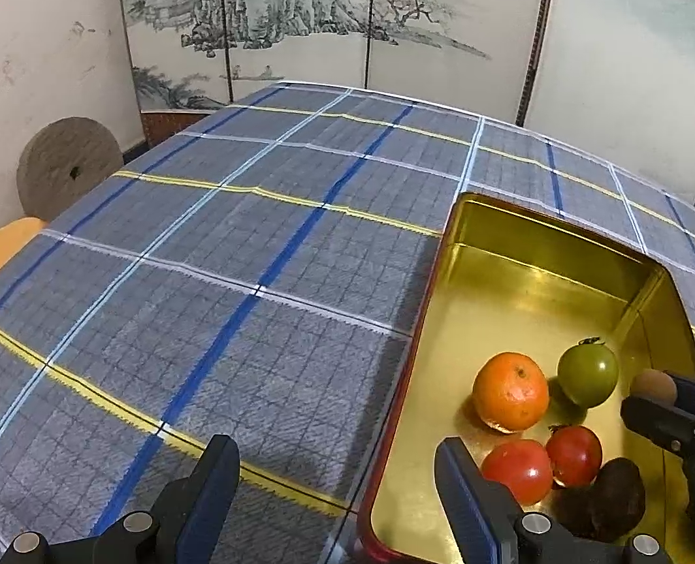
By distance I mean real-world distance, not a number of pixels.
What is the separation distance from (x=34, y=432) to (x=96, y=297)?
108 millimetres

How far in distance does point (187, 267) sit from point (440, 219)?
0.670 feet

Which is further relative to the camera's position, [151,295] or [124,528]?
[151,295]

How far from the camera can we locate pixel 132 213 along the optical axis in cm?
32.2

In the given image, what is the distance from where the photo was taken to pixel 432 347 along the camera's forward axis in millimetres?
225

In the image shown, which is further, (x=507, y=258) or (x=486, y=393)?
(x=507, y=258)

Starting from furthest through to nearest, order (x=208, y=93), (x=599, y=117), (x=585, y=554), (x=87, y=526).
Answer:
(x=208, y=93)
(x=599, y=117)
(x=87, y=526)
(x=585, y=554)

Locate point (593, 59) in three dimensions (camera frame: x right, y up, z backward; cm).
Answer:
(52.3, 49.9, -64.7)

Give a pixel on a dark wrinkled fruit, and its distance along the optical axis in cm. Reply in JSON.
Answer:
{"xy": [617, 494], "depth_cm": 13.5}

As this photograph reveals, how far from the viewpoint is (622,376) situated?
21.7 cm

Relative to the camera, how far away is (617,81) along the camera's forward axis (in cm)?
64.8

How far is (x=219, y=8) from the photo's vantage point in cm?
106.6

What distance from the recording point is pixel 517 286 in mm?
270

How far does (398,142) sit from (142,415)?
15.15 inches

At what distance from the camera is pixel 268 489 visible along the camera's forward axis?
16.2cm

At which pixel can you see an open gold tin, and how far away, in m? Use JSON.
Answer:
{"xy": [549, 249], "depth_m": 0.271}

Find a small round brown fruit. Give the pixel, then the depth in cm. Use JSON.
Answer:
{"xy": [651, 384], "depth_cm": 14.3}

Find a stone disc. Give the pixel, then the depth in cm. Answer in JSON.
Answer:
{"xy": [69, 164], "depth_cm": 119.0}

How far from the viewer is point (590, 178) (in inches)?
17.47

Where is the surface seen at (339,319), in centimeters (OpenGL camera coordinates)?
(-0.5, -2.3, -24.1)

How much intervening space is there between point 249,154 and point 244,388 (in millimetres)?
285

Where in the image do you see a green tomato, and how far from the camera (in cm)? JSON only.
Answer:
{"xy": [587, 374], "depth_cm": 18.4}
